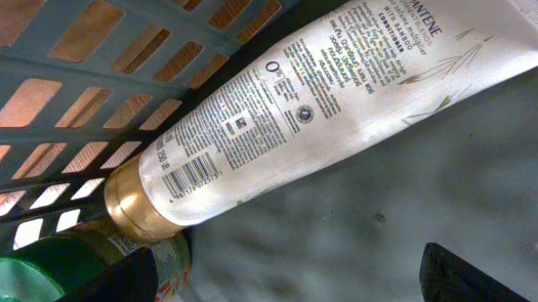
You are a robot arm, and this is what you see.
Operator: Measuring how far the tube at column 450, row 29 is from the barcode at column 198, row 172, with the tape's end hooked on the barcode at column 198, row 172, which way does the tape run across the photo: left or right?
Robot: right
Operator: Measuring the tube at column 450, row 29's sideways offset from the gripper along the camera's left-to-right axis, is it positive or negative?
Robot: positive
